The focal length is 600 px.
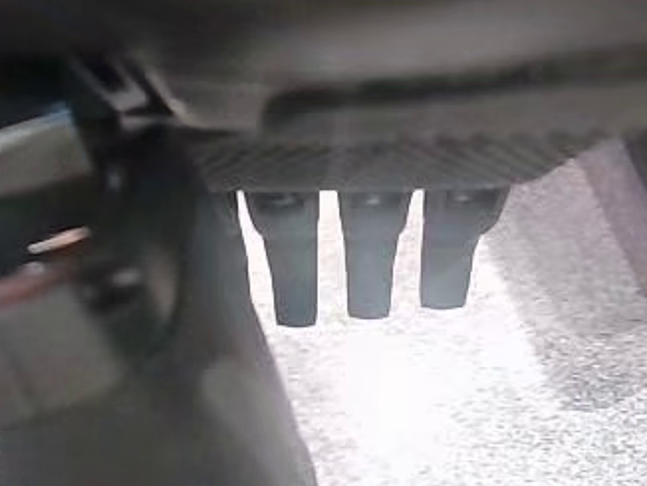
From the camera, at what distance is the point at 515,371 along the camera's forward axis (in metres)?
0.491

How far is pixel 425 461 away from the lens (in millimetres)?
449

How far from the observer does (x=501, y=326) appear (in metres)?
0.506

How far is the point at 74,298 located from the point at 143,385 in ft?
0.037

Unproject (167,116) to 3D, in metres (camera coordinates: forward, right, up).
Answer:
(0.061, -0.015, 0.012)

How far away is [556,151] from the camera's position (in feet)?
0.244

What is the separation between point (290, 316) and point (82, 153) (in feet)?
0.289

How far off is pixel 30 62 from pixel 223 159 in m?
0.021

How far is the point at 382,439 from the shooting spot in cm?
45.1

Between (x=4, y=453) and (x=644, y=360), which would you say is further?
(x=644, y=360)

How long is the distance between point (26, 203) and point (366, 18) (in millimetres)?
34

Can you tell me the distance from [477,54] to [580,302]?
0.523 m

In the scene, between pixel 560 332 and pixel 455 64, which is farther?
pixel 560 332

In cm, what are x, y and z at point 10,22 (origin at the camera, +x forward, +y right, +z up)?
(5.3, -2.6, 1.8)

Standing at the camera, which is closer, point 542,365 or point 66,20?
point 66,20

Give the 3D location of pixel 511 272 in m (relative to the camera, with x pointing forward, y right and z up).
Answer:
(0.529, 0.164, -0.027)

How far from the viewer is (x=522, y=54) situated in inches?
2.15

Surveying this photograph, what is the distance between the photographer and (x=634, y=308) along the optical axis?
53.4 cm

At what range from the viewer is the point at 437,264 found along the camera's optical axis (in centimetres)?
13.8

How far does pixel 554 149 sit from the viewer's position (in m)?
0.074
